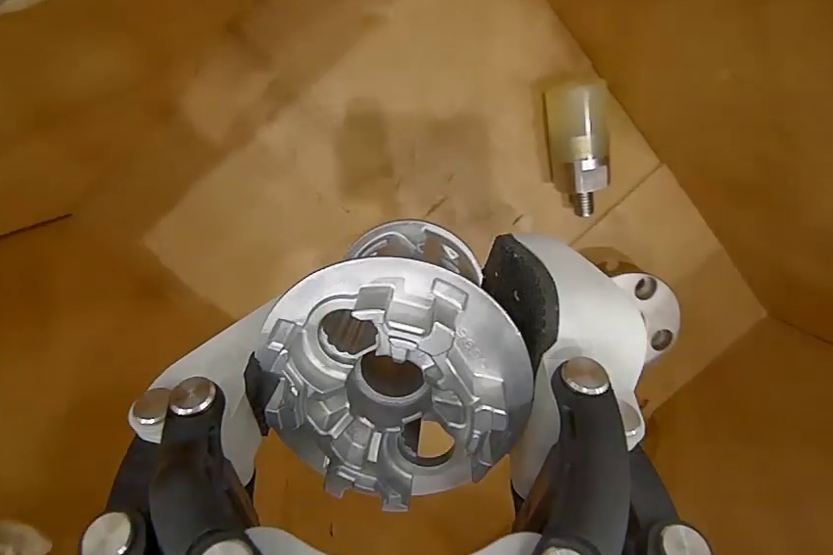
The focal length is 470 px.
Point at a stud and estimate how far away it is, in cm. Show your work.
Pixel: (578, 145)
Endpoints: (574, 81), (580, 217)
Size in pixels = √((580 − 574)² + (217 − 81)²) = 136 px
Physical size ≈ 6.3 cm
Distance = focal length × physical size ÷ size in pixels = 470 × 6.3 ÷ 136 = 21.8 cm
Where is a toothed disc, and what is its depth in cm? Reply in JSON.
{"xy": [391, 383], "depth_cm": 10.0}
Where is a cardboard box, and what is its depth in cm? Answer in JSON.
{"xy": [696, 0], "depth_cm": 13.3}
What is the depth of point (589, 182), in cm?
20.8
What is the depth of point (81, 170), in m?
0.18
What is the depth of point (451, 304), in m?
0.10
